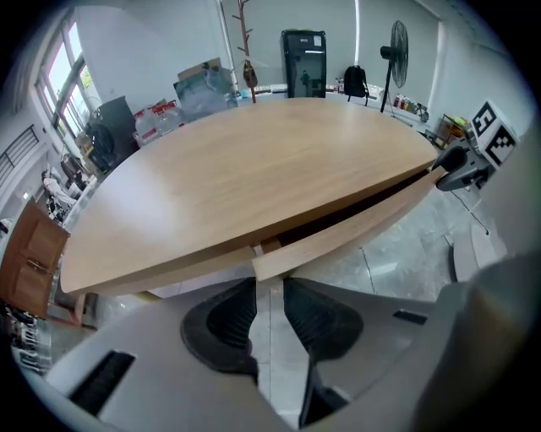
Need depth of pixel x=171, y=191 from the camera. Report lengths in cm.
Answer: ~10.8 cm
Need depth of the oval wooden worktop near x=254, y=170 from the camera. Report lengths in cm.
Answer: ~10.7 cm
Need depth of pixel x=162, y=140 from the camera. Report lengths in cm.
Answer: ~29.0 cm
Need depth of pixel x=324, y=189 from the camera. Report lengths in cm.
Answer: ~8.5 cm
